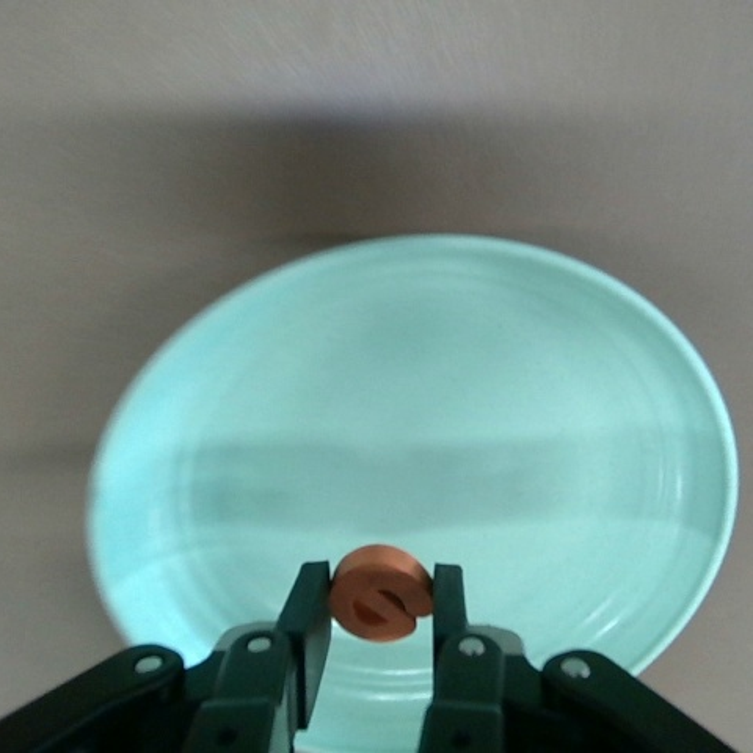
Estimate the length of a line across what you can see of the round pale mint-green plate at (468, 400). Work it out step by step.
Real size ~ 18.4 cm
Edges: (100, 447), (734, 456)
Size in the image = sqrt((734 - 100)**2 + (456 - 447)**2) = 634 px
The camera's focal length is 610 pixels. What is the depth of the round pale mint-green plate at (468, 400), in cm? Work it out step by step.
Depth = focal length * real size / size in the image = 610 * 18.4 / 634 = 17.7 cm
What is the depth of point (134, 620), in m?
0.19
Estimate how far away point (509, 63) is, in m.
0.16
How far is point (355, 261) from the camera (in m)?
0.15
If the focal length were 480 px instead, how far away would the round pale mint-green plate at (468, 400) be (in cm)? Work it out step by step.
Depth = focal length * real size / size in the image = 480 * 18.4 / 634 = 13.9 cm
